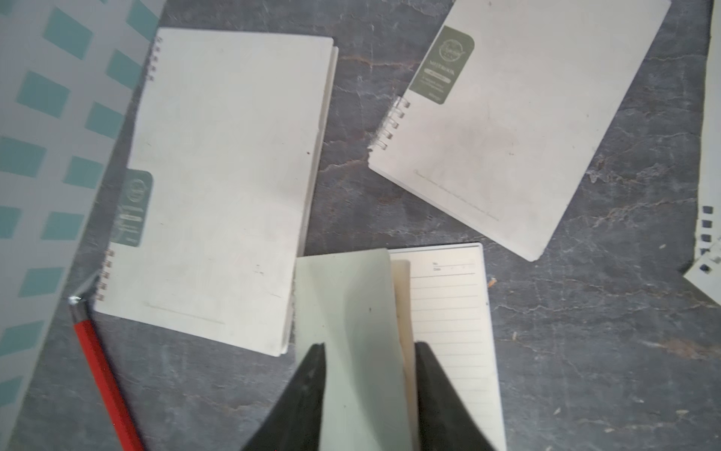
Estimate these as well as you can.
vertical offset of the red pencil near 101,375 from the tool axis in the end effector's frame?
13.3 cm down
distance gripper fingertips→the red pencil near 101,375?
28.4 cm
